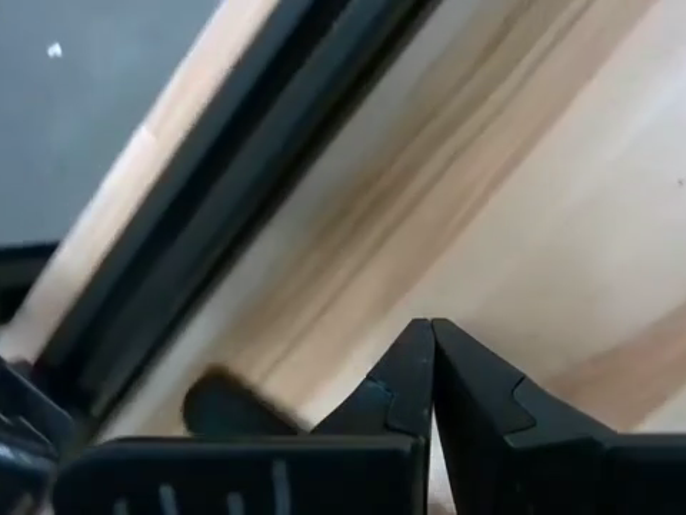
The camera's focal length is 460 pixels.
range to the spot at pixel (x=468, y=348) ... 8.5 cm
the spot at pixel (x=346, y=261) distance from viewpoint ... 11.0 cm
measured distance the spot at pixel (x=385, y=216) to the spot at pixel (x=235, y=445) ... 7.6 cm
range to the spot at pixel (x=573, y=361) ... 9.5 cm
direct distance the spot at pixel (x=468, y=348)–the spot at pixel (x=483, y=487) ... 2.6 cm
